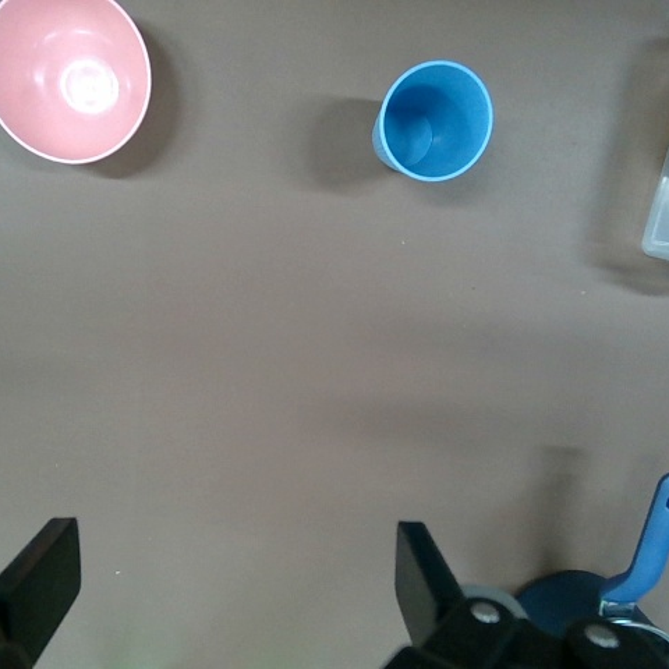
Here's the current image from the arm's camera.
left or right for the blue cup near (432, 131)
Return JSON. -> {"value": "right"}
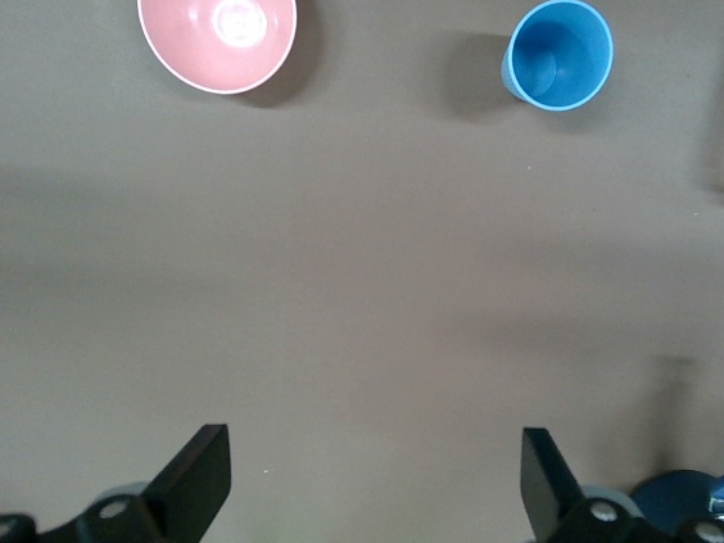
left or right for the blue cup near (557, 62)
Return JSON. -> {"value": "right"}
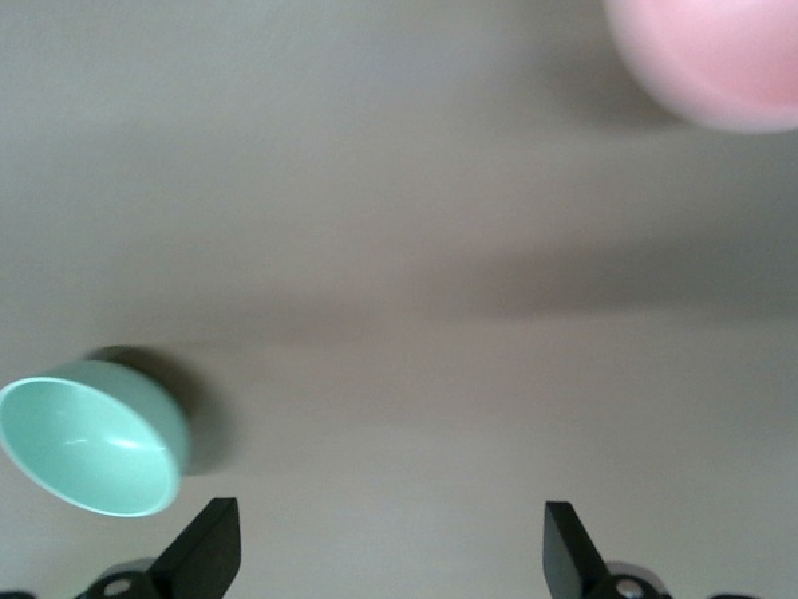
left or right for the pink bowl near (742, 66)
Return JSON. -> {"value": "right"}
